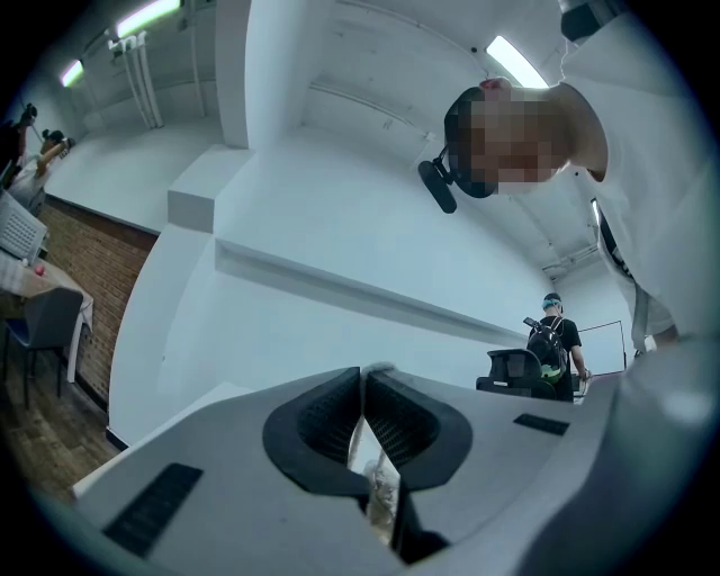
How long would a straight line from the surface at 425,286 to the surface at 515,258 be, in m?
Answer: About 2.2 meters, straight-line.
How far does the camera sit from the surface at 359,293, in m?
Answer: Its depth is about 1.2 meters.
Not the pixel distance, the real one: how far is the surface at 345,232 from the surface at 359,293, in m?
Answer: That's roughly 0.5 meters.
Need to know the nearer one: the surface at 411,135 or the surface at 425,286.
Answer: The surface at 425,286, I think.
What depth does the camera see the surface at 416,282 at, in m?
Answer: Depth: 1.3 meters.
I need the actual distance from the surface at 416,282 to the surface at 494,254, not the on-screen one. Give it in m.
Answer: Around 1.5 meters.
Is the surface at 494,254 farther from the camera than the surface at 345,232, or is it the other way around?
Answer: The surface at 494,254 is further away.
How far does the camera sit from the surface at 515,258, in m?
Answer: The camera is 2.1 meters from the surface at 515,258.
